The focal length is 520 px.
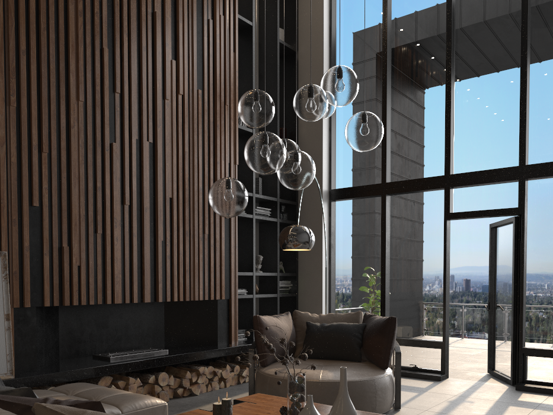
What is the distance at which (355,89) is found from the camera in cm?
306

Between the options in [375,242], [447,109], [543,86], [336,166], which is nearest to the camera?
[543,86]

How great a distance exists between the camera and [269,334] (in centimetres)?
494

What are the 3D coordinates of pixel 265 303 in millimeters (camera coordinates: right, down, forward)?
(-152, 1334, 7188)

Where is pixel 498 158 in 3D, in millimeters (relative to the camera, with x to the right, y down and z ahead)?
(2604, -563, 6219)

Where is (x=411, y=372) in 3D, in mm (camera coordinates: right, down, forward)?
(1713, 2069, 6320)

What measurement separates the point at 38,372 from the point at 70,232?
4.03 feet

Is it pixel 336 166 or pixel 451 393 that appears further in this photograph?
pixel 336 166

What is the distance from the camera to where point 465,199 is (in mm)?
6394

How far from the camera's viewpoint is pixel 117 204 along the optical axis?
5028 millimetres

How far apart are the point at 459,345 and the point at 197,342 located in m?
5.69

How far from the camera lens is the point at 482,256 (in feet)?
75.3

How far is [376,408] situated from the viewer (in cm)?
433

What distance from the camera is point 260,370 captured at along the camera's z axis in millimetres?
4740

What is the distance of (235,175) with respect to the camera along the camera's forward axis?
6.40 m

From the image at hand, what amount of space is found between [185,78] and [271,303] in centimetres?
308

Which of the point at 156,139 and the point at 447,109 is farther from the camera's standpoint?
the point at 447,109

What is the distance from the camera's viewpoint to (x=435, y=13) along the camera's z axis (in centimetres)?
697

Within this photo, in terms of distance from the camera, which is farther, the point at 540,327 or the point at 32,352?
the point at 540,327

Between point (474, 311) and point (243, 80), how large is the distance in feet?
22.3

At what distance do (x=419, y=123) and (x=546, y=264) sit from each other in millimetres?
2371

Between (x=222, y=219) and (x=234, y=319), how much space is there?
121 centimetres

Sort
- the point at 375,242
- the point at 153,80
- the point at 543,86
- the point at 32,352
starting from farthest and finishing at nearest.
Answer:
the point at 375,242 → the point at 543,86 → the point at 153,80 → the point at 32,352
